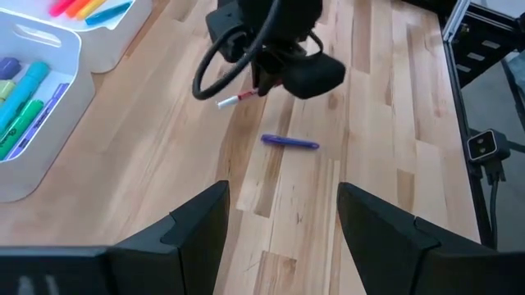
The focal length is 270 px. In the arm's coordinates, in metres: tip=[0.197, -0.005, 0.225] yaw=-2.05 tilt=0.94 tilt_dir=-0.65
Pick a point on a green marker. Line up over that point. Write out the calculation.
Green marker: at (17, 128)
Where the gripper would land: (228, 274)
Gap right in the image ≈ -0.256 m
Gap up in the image ≈ 0.141 m
Image right, in the arm's axes = (cos(yaw), sin(yaw)) = (cos(-2.05), sin(-2.05)) = (-0.461, -0.887)
Image up, in the arm's axes = (-sin(yaw), cos(yaw)) = (0.887, -0.461)
Move = gap right * image right + gap up * image up = -0.256 * (-0.461, -0.887) + 0.141 * (0.887, -0.461) = (0.243, 0.162) m
Goal = tip + move = (0.197, -0.005) + (0.243, 0.162) = (0.440, 0.157) m
Distance to move = sqrt(0.243^2 + 0.162^2) = 0.292 m
Already lined up (within 0.02 m)? 0.292 >= 0.02, so no
